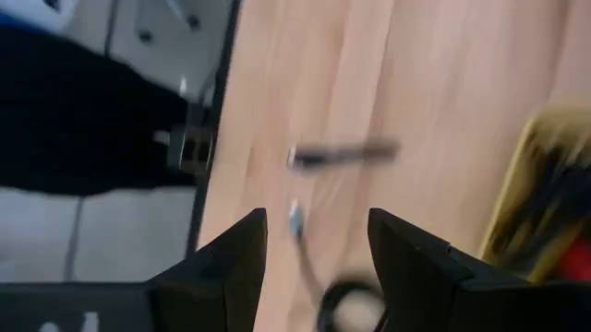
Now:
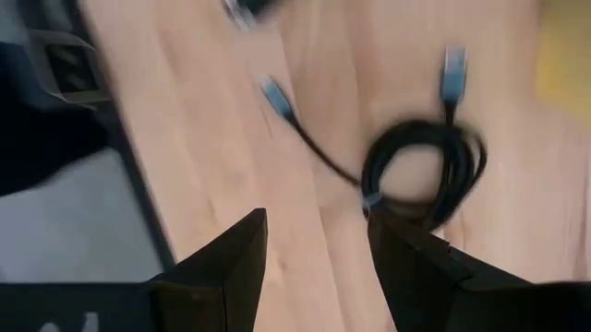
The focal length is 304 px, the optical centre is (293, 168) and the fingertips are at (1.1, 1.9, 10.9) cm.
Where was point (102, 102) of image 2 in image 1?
[199, 175]
